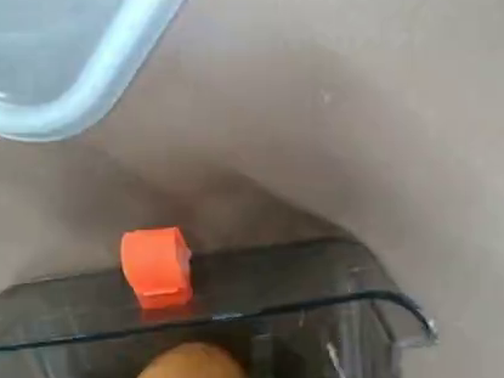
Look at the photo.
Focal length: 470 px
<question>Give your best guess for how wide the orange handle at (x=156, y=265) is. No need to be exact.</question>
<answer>2 centimetres</answer>
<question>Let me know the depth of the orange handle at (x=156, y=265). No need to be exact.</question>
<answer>12 centimetres</answer>
